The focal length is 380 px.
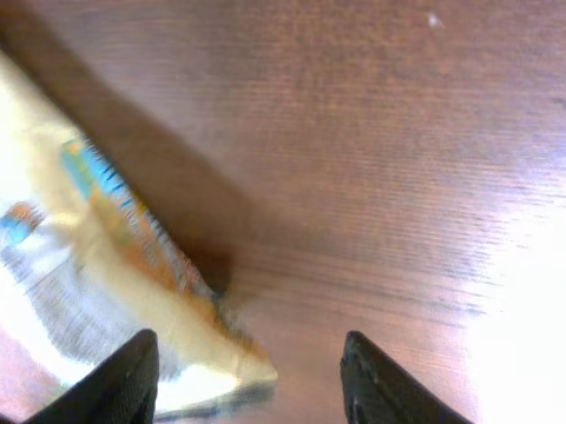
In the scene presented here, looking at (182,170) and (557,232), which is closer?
(557,232)

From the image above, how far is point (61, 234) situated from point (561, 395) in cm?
22.4

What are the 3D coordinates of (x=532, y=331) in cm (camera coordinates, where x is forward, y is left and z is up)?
(16.2, -10.0, -4.8)

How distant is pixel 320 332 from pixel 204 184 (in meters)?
0.10

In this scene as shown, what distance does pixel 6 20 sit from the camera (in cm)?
14.5

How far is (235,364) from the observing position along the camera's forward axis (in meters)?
0.16

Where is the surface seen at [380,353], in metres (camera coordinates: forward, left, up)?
(0.081, -0.020, -0.029)

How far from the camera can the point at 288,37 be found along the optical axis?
12.4 cm

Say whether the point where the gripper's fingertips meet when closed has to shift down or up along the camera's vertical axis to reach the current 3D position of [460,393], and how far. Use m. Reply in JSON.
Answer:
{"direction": "down", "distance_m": 0.054}

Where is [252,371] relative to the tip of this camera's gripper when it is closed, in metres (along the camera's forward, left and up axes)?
(0.072, 0.004, -0.035)

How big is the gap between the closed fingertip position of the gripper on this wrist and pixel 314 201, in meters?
0.07

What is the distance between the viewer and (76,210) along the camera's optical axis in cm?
15.4

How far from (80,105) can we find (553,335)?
21.7 centimetres

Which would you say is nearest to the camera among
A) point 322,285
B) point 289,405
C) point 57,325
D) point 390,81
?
point 390,81

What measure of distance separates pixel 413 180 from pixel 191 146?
3.42 inches

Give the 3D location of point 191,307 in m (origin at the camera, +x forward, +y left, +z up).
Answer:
(0.160, 0.039, -0.041)

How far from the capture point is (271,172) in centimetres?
15.3

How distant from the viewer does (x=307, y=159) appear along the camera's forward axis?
0.15 metres

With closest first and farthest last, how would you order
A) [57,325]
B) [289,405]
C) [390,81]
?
1. [390,81]
2. [57,325]
3. [289,405]

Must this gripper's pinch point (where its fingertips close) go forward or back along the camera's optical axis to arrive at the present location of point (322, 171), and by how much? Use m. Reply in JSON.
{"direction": "forward", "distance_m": 0.053}

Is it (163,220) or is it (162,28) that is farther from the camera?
(163,220)

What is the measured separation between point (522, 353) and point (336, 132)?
0.12m

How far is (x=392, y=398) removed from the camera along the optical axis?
65 mm

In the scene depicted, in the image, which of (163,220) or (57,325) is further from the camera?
(163,220)

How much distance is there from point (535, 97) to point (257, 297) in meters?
0.14

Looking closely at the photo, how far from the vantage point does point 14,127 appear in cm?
14.9

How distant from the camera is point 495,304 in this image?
0.525 feet
